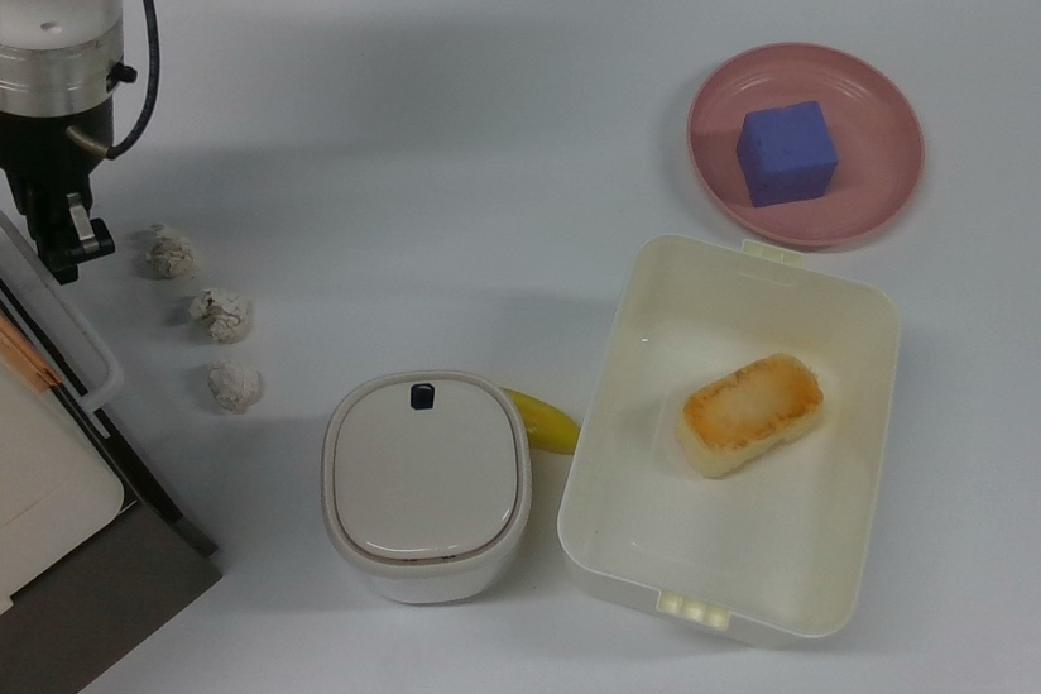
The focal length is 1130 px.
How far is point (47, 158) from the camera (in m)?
0.639
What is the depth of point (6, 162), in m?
0.642
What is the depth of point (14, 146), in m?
0.631
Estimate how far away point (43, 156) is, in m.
0.638
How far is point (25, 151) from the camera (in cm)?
63.2
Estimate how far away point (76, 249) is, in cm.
67.3
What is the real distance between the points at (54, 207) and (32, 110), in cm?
8.7
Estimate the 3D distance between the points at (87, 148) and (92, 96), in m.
0.046
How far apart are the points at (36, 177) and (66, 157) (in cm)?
2.3
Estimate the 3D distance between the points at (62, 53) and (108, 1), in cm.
3.6
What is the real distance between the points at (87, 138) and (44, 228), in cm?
9.2
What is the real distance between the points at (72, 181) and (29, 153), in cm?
3.2
